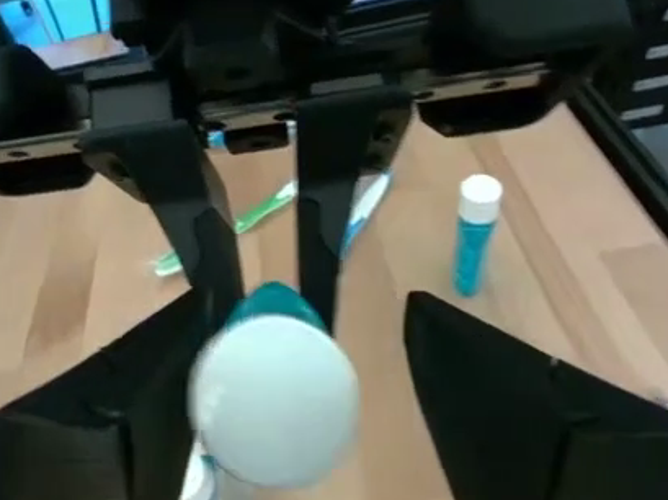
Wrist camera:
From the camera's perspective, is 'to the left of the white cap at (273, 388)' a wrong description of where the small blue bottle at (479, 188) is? Yes.
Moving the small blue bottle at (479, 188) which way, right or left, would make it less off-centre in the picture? Left.
